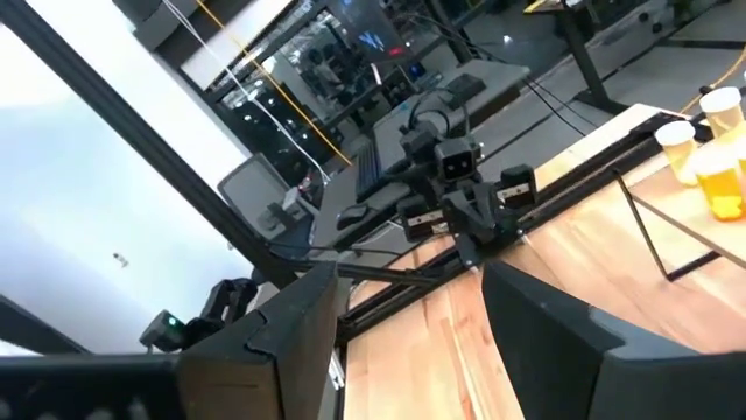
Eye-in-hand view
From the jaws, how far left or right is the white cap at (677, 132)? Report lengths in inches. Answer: It comes to 10.3 inches right.
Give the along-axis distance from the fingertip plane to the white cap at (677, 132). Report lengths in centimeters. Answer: Something like 25.4 centimeters.
